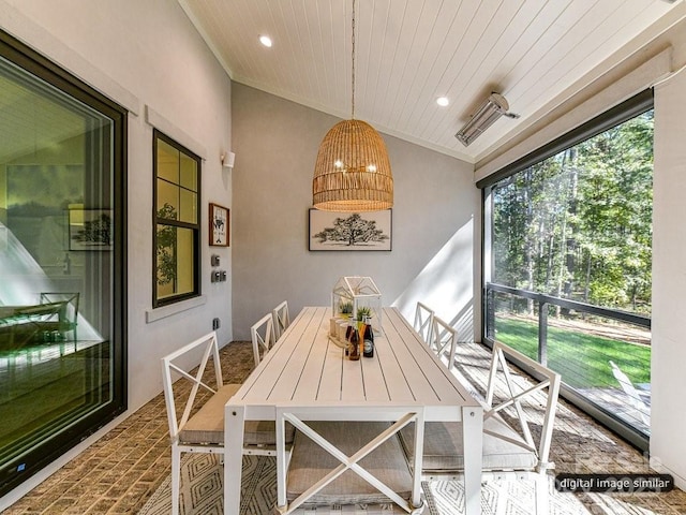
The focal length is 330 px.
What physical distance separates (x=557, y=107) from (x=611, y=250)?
1295 mm

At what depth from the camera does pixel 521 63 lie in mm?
2570

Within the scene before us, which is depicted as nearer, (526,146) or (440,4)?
(440,4)

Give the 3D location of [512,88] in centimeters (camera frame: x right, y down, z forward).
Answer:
(148, -147, 290)

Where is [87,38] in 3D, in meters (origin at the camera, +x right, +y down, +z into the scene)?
(-1.64, -1.41, 2.13)

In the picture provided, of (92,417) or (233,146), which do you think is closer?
(92,417)

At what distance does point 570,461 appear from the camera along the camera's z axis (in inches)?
80.1

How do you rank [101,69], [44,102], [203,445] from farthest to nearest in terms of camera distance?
[101,69], [44,102], [203,445]

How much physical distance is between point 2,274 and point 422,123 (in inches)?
159

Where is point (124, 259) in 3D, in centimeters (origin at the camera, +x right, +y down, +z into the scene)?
(-164, 1, 250)

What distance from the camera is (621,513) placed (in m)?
1.64

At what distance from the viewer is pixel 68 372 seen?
81.7 inches

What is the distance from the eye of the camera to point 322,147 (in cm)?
223

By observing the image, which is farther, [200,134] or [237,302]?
[237,302]

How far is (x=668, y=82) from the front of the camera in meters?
1.88

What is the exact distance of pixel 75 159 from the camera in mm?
2104

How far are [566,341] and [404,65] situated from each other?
2.91 metres

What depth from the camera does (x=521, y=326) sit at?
3691 mm

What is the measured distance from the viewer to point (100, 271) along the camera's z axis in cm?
231

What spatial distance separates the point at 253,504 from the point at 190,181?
3055mm

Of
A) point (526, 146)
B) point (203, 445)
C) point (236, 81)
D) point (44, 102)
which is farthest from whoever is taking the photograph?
point (236, 81)

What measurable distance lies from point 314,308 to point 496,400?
5.97ft

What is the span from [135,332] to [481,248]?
13.5 feet
